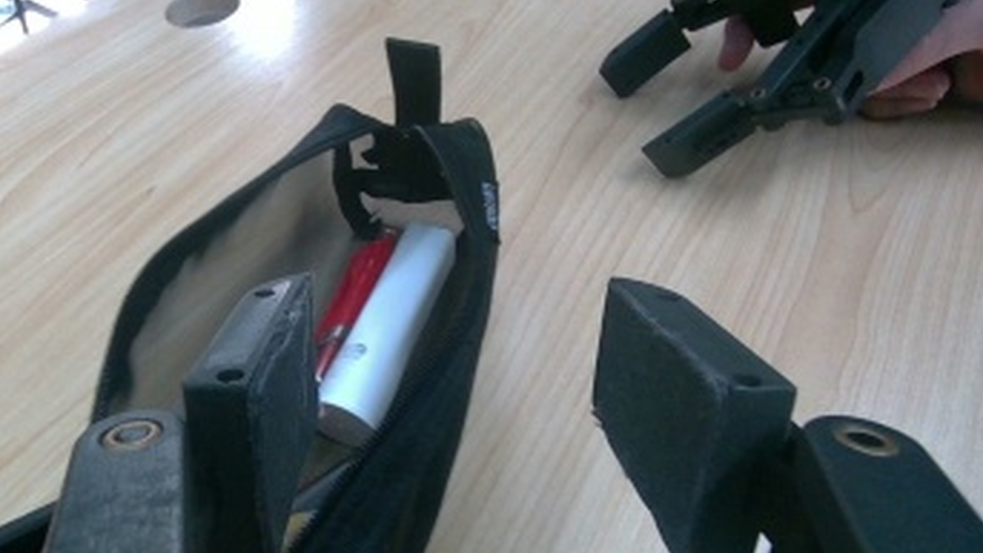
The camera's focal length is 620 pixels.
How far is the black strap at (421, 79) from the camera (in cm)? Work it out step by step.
Physical span: about 1.7 cm
Endpoints: (393, 83), (438, 77)
Span in the image = sqrt((438 - 393)^2 + (83 - 77)^2) = 45 px
Distance = focal length * physical span / span in the image = 620 * 1.7 / 45 = 23.4 cm
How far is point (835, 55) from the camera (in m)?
0.231
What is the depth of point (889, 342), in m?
0.225
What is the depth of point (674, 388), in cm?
8.2
